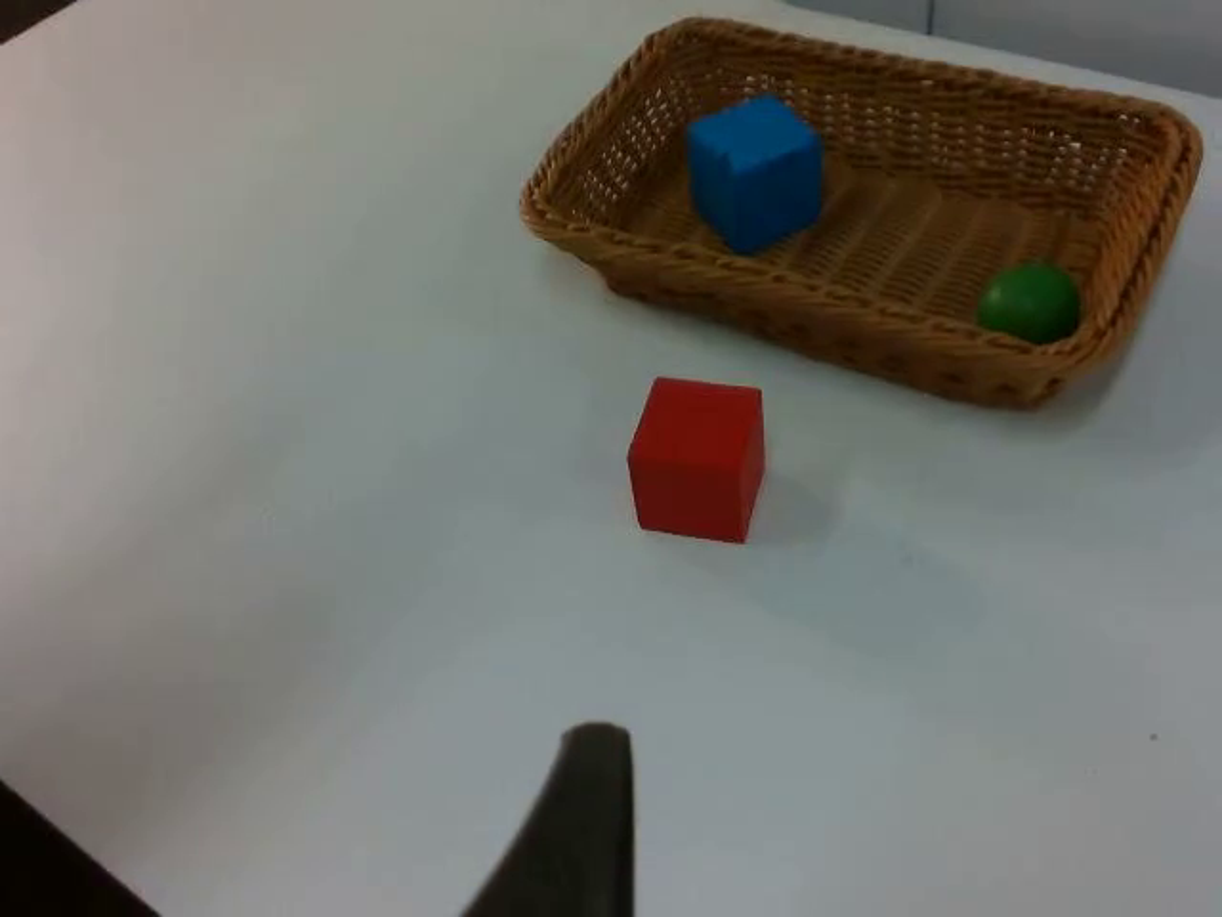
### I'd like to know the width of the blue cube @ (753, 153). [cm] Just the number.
7.3

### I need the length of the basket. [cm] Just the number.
29.7

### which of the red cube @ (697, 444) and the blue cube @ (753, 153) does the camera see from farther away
blue cube

